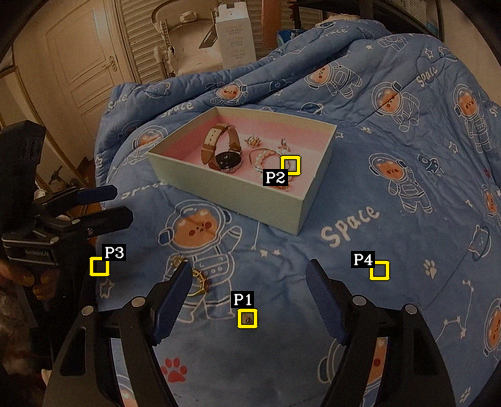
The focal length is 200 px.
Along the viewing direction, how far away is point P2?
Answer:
0.242 meters.
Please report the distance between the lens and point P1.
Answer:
0.128 meters.
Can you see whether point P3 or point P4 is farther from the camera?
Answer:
Point P3.
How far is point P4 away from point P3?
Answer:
0.290 meters.
